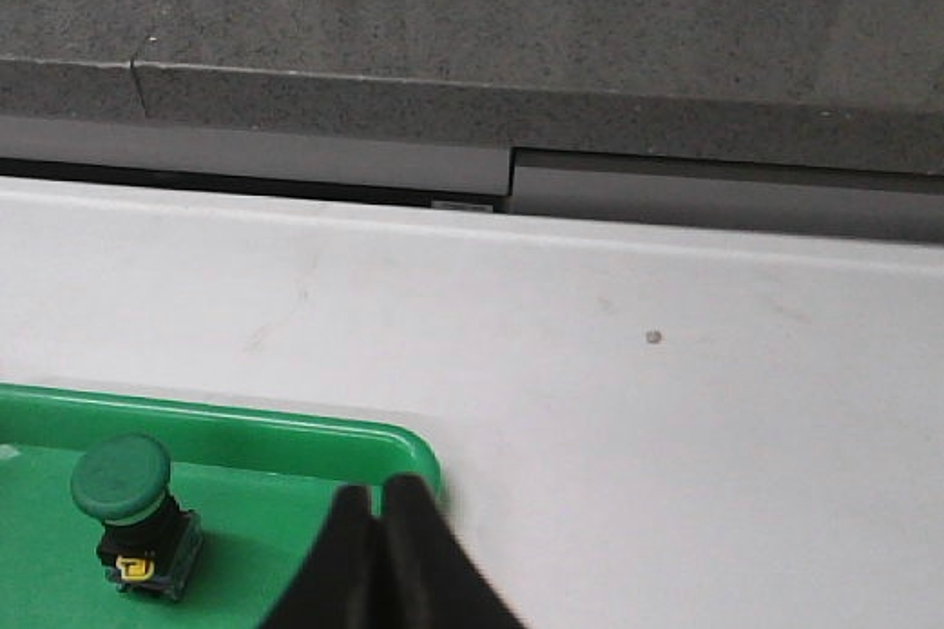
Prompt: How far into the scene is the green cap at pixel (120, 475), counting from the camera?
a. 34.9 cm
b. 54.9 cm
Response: a

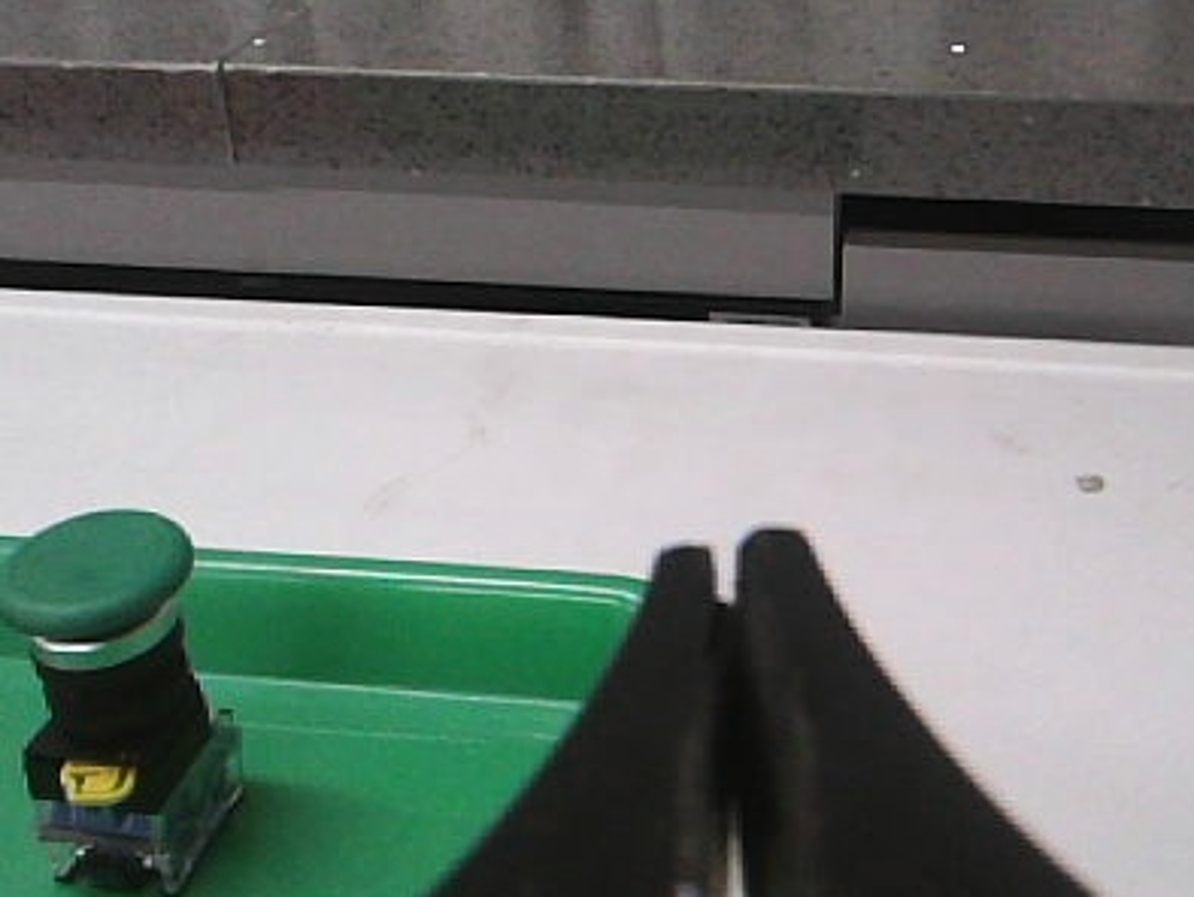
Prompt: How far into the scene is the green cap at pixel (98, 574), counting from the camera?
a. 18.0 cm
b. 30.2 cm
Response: b

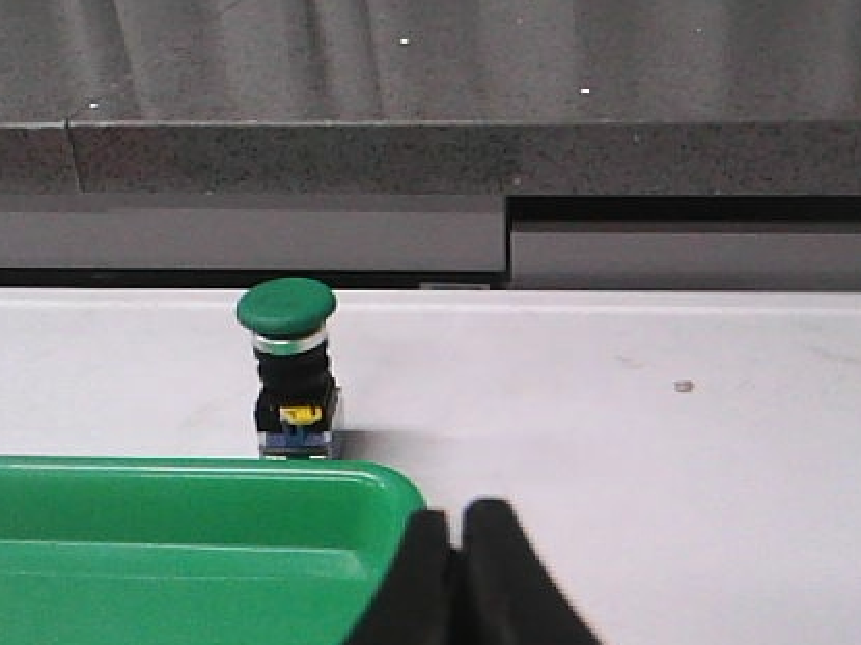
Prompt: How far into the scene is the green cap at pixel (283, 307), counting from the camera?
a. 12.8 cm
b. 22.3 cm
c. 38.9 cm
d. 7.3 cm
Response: c

